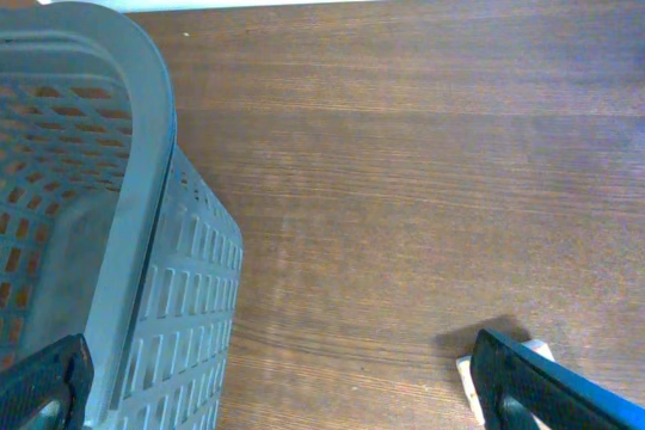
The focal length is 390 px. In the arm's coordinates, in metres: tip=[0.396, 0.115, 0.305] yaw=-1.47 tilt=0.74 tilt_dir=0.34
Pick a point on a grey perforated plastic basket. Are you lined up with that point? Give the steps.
Grey perforated plastic basket: pixel (72, 233)
Going straight down, the gripper lands at: (348, 326)
Offset right in the picture ≈ -0.315 m
Offset up in the picture ≈ 0.100 m
Picture right, in the arm's axes = (cos(yaw), sin(yaw)) = (cos(-1.47), sin(-1.47)) = (0.101, -0.995)
Picture up, in the arm's axes = (-sin(yaw), cos(yaw)) = (0.995, 0.101)
Move = offset right × picture right + offset up × picture up = -0.315 × (0.101, -0.995) + 0.100 × (0.995, 0.101) = (0.068, 0.324) m
New position = tip + move = (0.396, 0.115) + (0.068, 0.324) = (0.464, 0.439) m
Distance to move = √(0.068² + 0.324²) = 0.331 m
Lined up (within 0.02 m)? 0.331 ≥ 0.02, so no
